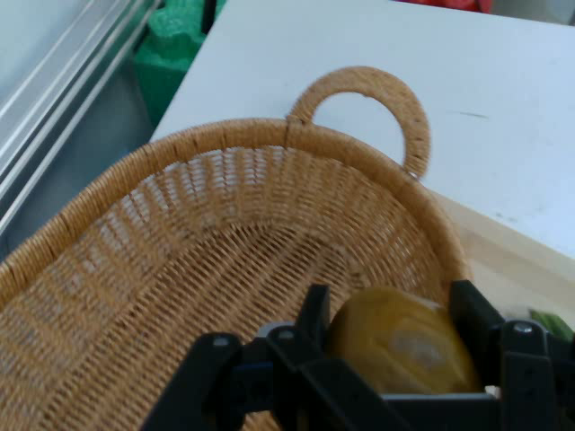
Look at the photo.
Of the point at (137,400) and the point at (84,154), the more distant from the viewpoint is the point at (84,154).
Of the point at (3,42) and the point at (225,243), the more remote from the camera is the point at (3,42).
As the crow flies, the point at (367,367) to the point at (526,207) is 35.9 cm.
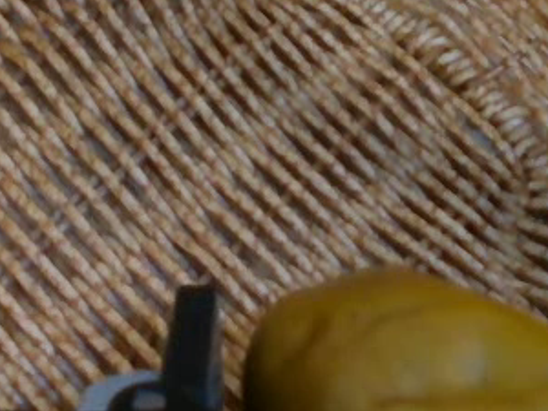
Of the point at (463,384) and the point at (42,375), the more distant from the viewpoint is the point at (42,375).
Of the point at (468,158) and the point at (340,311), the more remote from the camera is the point at (468,158).
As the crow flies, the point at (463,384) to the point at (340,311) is 2.3 cm.
